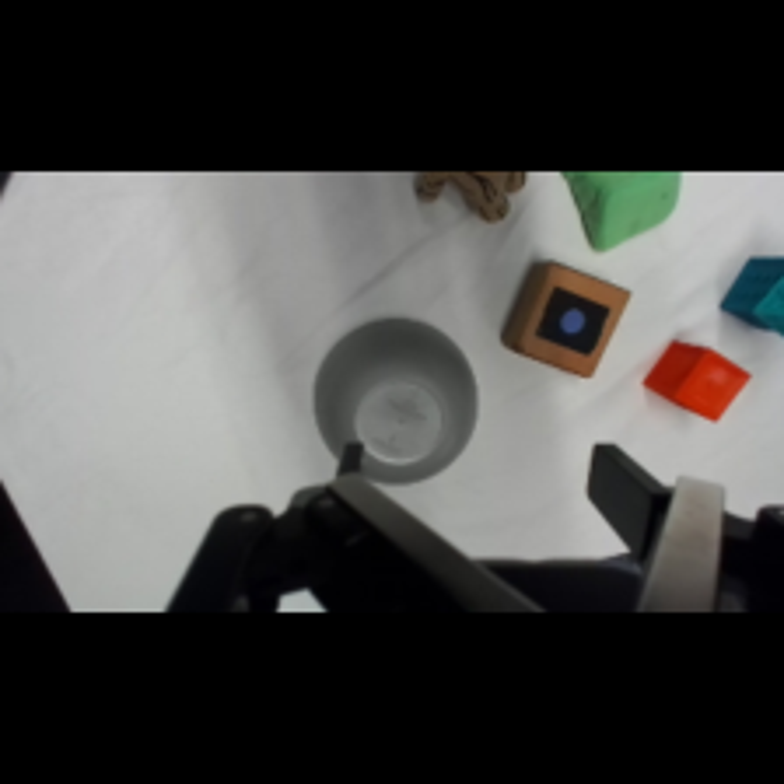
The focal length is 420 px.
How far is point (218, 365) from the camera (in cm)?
43.7
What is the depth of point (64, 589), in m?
0.493
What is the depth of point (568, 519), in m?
0.509
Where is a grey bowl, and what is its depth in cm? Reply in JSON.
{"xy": [397, 386], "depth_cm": 38.3}
